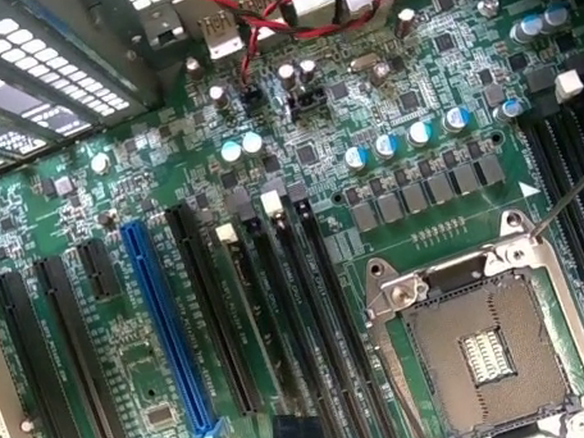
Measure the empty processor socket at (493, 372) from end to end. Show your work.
Actual size ~ 5.9 cm
Edge pixels: (462, 287), (513, 428)
Size in pixels = sqrt((513 - 462)**2 + (428 - 287)**2) = 150 px
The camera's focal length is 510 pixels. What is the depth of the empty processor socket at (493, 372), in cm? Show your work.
Distance from the camera = focal length * actual size / size in pixels = 510 * 5.9 / 150 = 20.1 cm
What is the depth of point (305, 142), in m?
0.208
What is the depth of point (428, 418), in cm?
20.2
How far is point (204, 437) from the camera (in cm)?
20.0
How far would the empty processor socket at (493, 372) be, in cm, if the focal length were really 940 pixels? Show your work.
Distance from the camera = focal length * actual size / size in pixels = 940 * 5.9 / 150 = 37.0 cm
